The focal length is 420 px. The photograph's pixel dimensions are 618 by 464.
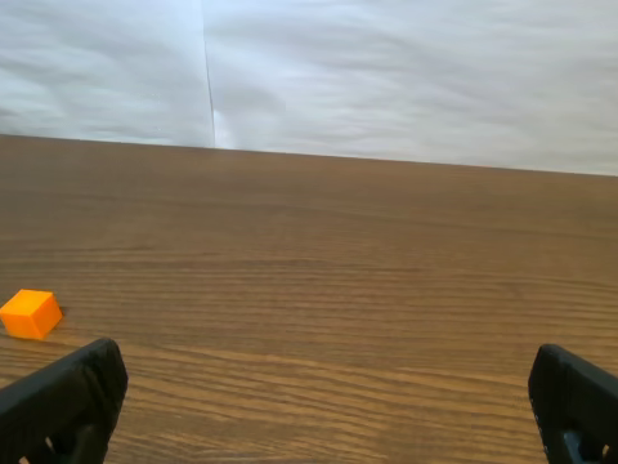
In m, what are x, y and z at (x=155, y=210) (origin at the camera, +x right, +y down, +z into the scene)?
(-0.179, -0.025, 0.499)

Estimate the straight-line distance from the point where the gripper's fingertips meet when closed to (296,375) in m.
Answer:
0.214

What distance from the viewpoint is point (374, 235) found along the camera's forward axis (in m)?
0.457

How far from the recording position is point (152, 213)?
1.619 ft

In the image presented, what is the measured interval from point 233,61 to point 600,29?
1.534ft

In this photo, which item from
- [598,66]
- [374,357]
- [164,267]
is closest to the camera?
[374,357]

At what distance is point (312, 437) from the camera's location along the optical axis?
0.260 metres

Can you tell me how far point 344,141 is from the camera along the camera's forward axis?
24.61 inches

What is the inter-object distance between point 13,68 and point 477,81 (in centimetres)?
66.6

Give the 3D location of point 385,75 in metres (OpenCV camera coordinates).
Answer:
(0.104, -0.211, 0.567)

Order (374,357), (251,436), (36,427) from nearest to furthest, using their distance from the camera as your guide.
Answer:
(36,427)
(251,436)
(374,357)

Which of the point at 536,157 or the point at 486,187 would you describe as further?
the point at 536,157

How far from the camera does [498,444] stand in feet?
0.836

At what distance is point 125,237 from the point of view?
452 mm

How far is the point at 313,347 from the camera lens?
323mm

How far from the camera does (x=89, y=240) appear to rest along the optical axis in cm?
44.7

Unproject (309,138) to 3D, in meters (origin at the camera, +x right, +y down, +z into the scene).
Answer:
(0.002, -0.139, 0.631)

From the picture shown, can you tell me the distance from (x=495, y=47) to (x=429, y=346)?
410 millimetres

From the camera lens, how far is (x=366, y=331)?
1.103 feet

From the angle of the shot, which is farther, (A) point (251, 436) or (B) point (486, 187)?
(B) point (486, 187)

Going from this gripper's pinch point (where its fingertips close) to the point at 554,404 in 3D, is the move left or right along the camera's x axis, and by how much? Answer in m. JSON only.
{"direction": "right", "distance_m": 0.048}

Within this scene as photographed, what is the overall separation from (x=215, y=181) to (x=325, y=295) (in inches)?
10.48

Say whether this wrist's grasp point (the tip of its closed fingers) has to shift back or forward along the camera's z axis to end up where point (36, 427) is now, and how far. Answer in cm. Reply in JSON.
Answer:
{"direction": "back", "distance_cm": 2.8}

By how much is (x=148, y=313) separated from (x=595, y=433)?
33.8cm

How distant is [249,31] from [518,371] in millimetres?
506

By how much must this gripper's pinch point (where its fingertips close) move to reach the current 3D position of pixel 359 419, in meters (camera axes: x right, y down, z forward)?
(0.029, 0.090, 0.171)

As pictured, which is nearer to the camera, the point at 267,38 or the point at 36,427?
the point at 36,427
